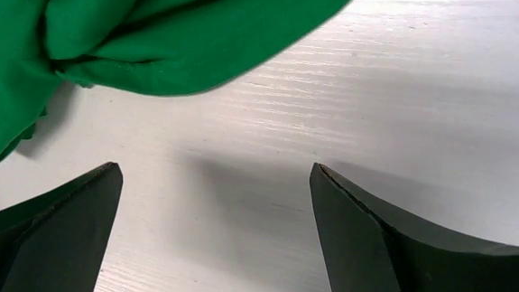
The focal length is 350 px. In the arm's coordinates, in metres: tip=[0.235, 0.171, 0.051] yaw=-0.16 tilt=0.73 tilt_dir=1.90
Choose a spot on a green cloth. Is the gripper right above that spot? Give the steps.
Green cloth: at (154, 2)
Going straight down, the gripper lands at: (248, 146)
Offset right in the image ≈ -0.048 m
Offset up in the image ≈ 0.072 m
Image right, in the arm's axes = (cos(yaw), sin(yaw)) = (cos(-0.16), sin(-0.16)) = (0.987, -0.159)
Image up, in the arm's axes = (-sin(yaw), cos(yaw)) = (0.159, 0.987)
Move = offset right × image right + offset up × image up = -0.048 × (0.987, -0.159) + 0.072 × (0.159, 0.987) = (-0.036, 0.079) m
Target = tip + move = (0.235, 0.171) + (-0.036, 0.079) = (0.199, 0.250) m
Length of the move = √((-0.036)² + 0.079²) = 0.087 m
Lined up (within 0.02 m)? 0.087 ≥ 0.02, so no
